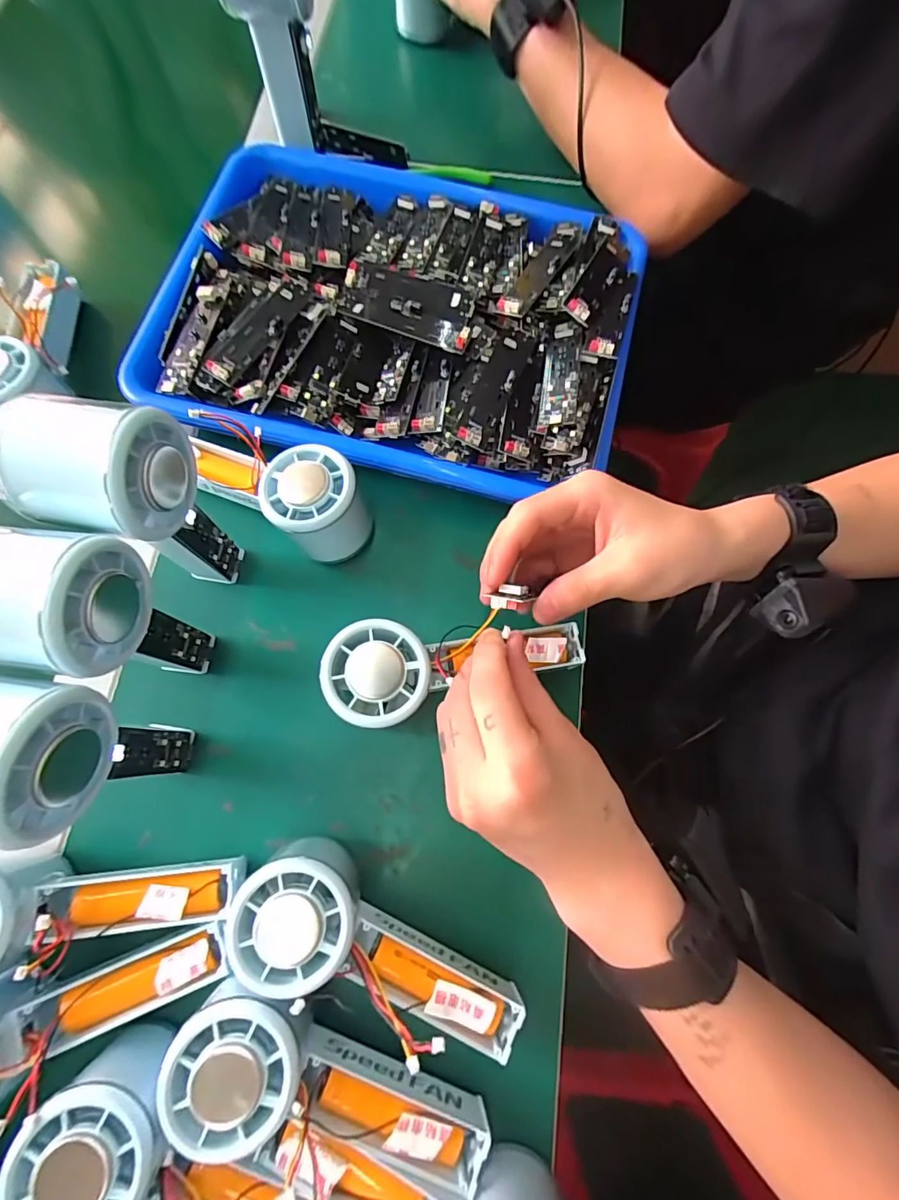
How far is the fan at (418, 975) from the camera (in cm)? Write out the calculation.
Opposite edges: (224, 923), (525, 1007)
Physical size ≈ 16.5 cm
Apparent size = √((525 − 224)² + (1007 − 923)²) = 313 px
Focal length ≈ 490 px
Distance = focal length × physical size / apparent size = 490 × 16.5 / 313 = 25.8 cm
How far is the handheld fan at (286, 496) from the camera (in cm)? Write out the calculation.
Opposite edges: (221, 414), (334, 565)
Physical size ≈ 12.3 cm
Apparent size = √((334 − 221)² + (565 − 414)²) = 189 px
Distance = focal length × physical size / apparent size = 490 × 12.3 / 189 = 31.9 cm
